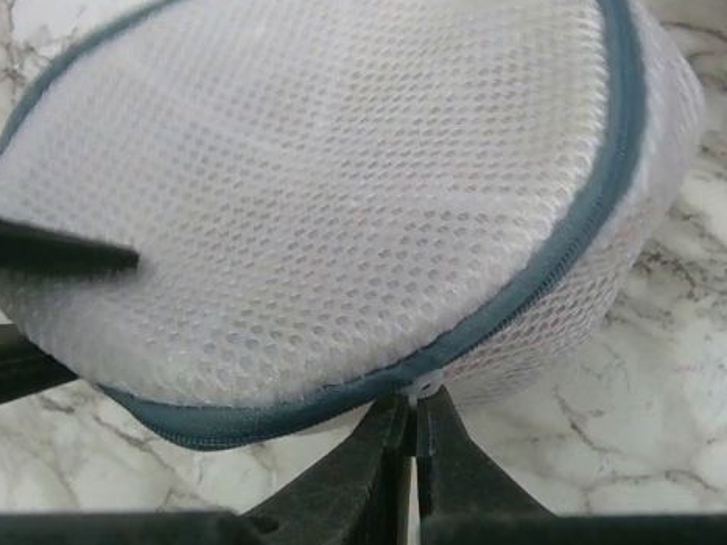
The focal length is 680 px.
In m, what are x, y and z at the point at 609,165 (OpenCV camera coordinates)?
(0.048, -0.021, 0.129)

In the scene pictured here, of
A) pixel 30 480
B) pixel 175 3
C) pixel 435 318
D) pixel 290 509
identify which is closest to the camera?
pixel 290 509

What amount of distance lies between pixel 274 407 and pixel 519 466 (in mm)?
147

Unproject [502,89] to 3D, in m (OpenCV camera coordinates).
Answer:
(0.031, -0.040, 0.149)

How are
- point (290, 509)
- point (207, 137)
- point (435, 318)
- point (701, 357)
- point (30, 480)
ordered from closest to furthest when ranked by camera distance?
point (290, 509) → point (435, 318) → point (207, 137) → point (701, 357) → point (30, 480)

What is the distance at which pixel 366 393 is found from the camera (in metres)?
0.131

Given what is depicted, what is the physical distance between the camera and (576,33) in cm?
14.6

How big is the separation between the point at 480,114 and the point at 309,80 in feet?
0.155

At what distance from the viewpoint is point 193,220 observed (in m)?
0.160

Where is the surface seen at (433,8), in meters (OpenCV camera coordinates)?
(0.018, -0.065, 0.170)

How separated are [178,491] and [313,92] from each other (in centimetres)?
19.5

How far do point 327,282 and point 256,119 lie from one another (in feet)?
0.179

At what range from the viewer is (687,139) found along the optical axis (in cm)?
14.3

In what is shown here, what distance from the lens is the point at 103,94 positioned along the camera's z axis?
182 mm

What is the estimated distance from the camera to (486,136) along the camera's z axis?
14.5cm

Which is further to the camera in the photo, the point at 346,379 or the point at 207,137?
the point at 207,137

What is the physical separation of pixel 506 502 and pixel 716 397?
0.185 meters

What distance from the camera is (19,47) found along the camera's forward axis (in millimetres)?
355

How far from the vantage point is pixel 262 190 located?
16.0 cm

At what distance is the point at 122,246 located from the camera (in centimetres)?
15.9

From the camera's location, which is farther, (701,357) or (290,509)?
(701,357)

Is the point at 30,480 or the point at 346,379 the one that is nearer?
the point at 346,379
